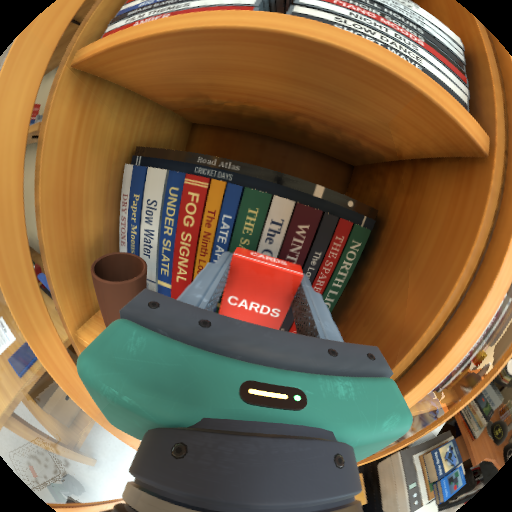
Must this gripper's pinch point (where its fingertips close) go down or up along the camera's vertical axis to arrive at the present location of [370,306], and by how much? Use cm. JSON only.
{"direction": "down", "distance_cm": 3.6}

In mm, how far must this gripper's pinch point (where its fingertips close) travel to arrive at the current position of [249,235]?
47

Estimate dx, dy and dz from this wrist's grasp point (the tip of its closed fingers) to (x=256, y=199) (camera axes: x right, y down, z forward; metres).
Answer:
(-0.006, -0.074, 0.007)

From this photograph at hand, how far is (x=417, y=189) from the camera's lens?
13.5 cm

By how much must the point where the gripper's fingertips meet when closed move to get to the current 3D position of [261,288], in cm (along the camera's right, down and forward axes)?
(-0.2, 1.0, -2.2)

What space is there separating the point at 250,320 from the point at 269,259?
2.41 inches

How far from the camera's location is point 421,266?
0.12 metres

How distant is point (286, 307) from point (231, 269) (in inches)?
2.32

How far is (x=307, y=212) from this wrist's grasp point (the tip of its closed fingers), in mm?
77

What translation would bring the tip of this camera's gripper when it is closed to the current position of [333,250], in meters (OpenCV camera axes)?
(0.078, -0.023, 0.017)

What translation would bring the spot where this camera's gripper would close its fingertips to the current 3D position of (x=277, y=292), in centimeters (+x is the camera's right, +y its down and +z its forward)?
(1.2, 1.3, -2.2)

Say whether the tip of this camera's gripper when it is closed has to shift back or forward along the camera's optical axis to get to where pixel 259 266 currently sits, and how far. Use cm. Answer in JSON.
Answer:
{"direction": "back", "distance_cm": 3.0}

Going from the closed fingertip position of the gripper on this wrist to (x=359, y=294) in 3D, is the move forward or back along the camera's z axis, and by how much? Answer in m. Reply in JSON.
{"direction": "forward", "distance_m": 0.022}

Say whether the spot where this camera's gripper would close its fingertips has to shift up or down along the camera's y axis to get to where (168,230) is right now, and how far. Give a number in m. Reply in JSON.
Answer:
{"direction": "up", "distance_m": 0.048}

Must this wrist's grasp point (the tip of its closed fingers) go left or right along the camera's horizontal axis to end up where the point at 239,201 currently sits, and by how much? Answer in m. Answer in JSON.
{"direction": "left", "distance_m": 0.024}

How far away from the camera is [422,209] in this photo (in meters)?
0.13

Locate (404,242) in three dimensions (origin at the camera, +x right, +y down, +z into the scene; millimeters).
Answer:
(140, -13, 147)

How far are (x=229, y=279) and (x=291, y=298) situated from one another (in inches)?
2.18

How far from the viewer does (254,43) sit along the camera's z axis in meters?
0.06

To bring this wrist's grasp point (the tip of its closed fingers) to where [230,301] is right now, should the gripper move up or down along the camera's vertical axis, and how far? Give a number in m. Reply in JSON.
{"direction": "down", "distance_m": 0.023}
